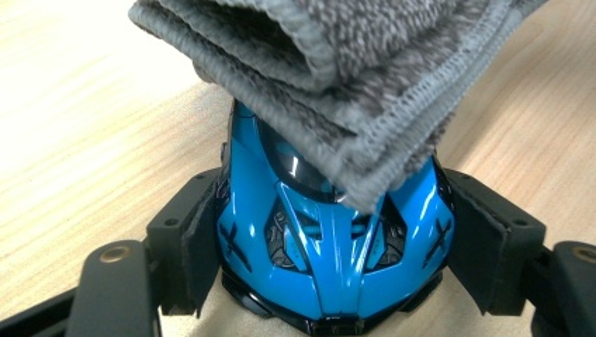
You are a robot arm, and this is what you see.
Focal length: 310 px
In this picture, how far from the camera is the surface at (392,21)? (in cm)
6.0 cm
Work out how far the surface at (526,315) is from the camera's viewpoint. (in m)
0.081 m
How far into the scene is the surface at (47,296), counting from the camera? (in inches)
3.7 in
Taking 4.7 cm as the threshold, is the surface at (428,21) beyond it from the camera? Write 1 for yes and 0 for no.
1
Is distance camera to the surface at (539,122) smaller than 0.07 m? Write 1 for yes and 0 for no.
0
